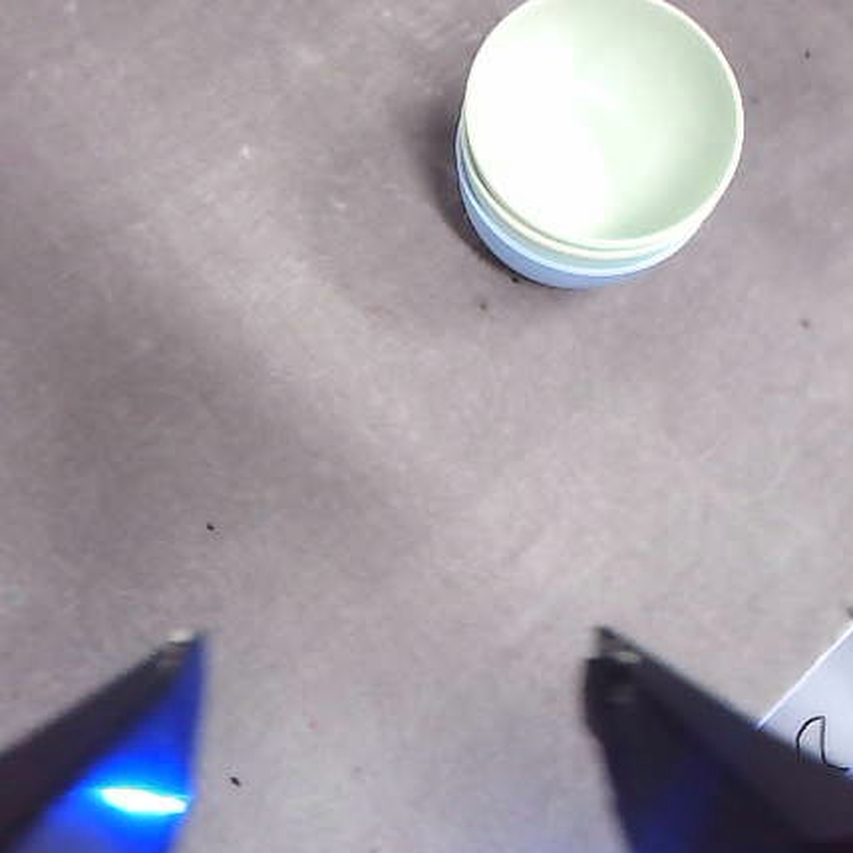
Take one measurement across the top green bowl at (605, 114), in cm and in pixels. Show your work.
Real span ≈ 13.9 cm
Edges: (466, 124), (742, 124)
Span in pixels = 742 - 466 = 276 px
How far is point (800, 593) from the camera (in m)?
0.470
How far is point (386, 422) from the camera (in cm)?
48.0
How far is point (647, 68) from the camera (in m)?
0.489
